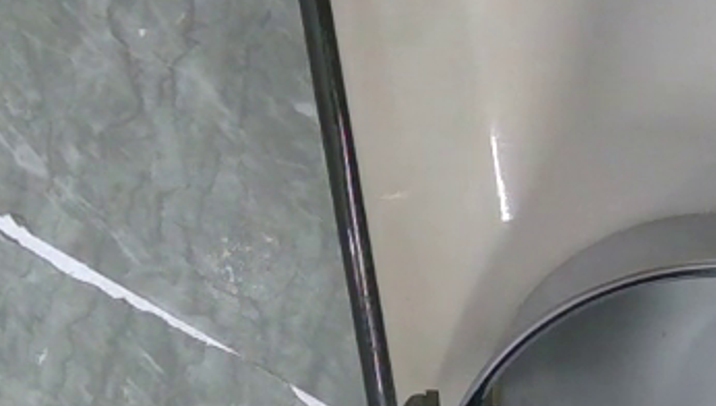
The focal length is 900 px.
Estimate the camera's range to point (274, 94). Answer in inches.
approx. 6.7 inches
how far away is point (510, 307) from point (274, 94)
Answer in inches.
approx. 2.3 inches
Checking: how far is point (665, 380) from my camera right now? Answer in inches.
approx. 5.8 inches
Please report the distance between the lens and point (706, 288). Answer in inches.
approx. 5.6 inches
Measure how far point (706, 288) and point (630, 81) are from each other. Answer in inches.
approx. 1.4 inches
